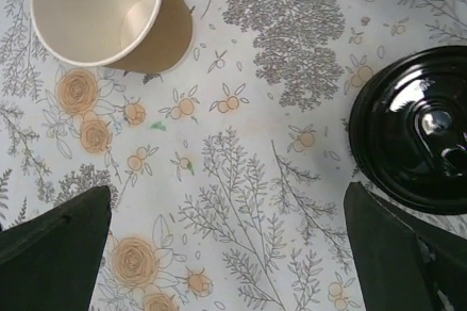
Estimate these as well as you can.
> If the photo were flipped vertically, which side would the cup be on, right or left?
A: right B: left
B
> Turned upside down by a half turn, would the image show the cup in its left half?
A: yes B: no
B
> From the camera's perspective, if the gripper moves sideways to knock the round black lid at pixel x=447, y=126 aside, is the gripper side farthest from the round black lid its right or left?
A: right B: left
B
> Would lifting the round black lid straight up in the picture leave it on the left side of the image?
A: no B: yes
A
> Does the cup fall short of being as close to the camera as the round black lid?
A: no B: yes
B
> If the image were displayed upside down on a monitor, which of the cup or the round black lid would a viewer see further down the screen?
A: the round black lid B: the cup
B
